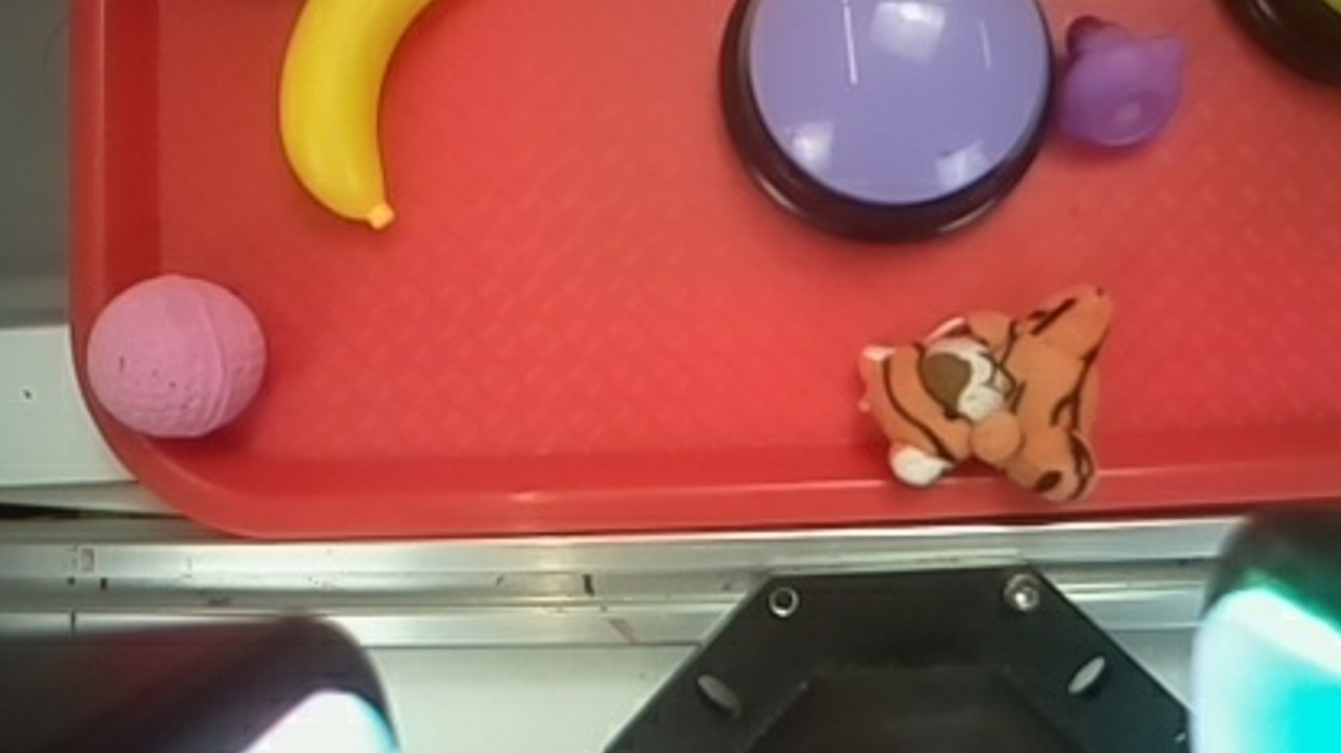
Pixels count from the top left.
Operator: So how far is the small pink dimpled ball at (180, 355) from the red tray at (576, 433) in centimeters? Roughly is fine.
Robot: 10
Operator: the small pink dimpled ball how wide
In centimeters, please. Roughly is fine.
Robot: 4
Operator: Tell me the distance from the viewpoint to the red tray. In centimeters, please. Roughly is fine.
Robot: 29
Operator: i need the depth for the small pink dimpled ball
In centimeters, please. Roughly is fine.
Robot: 26
